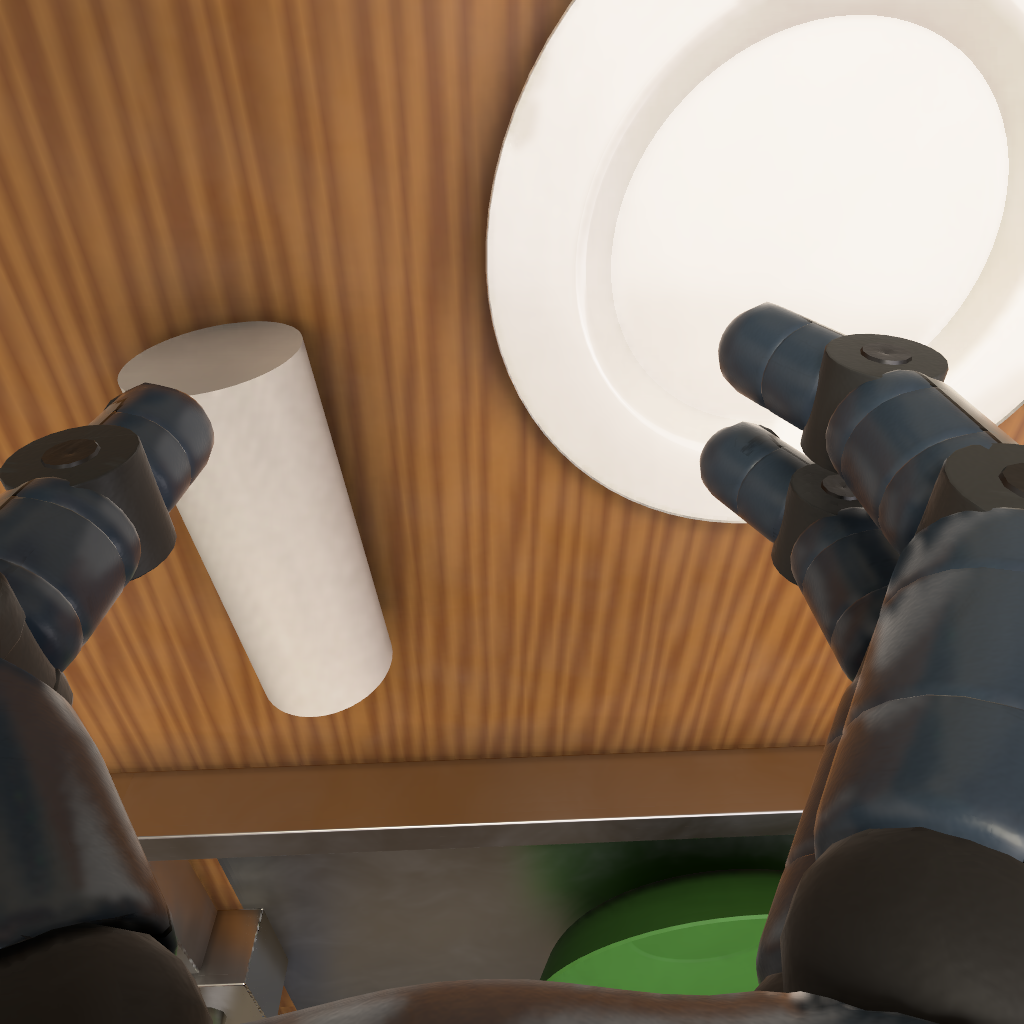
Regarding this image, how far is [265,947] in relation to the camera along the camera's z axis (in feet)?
2.019

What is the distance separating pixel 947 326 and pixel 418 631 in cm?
31.1

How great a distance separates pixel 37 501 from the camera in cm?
9.1

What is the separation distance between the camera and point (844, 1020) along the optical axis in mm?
35

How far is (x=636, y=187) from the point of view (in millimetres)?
268

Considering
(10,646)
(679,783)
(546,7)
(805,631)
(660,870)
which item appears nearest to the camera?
(10,646)

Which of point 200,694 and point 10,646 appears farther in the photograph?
point 200,694

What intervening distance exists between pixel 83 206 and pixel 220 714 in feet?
1.027

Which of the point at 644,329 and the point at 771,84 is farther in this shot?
the point at 644,329

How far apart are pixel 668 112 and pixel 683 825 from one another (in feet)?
1.361

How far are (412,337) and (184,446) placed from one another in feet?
0.662

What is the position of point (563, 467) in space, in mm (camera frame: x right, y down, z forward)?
(26, -22, 350)

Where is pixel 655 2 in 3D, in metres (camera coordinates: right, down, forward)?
(0.046, -0.165, 0.225)

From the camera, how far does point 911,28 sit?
241 mm

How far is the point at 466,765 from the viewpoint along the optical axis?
48.8 cm

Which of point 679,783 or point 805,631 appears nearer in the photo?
point 805,631

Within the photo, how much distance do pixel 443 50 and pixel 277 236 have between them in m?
0.094

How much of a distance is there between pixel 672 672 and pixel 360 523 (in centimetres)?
22.2

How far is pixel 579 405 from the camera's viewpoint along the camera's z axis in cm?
31.1

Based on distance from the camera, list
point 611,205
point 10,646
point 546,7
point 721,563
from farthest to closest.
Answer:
point 721,563 > point 611,205 > point 546,7 > point 10,646

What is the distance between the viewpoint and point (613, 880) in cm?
60.7

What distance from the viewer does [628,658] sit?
0.437m

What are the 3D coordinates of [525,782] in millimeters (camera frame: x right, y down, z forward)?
(9, 185, 477)
